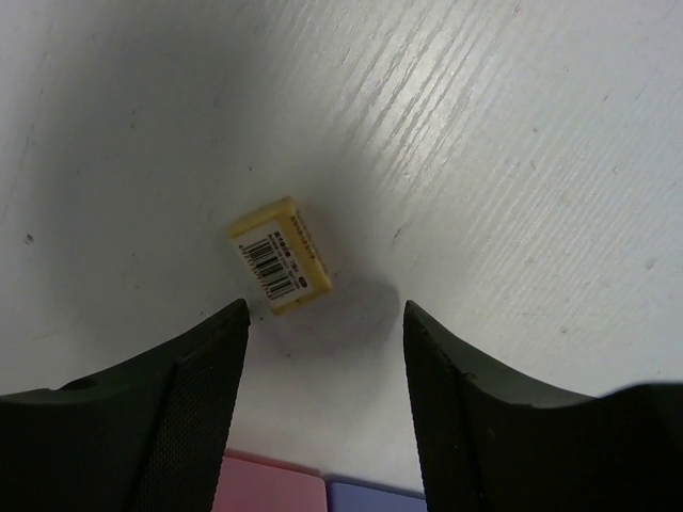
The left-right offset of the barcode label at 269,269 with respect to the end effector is 1.7 centimetres left.
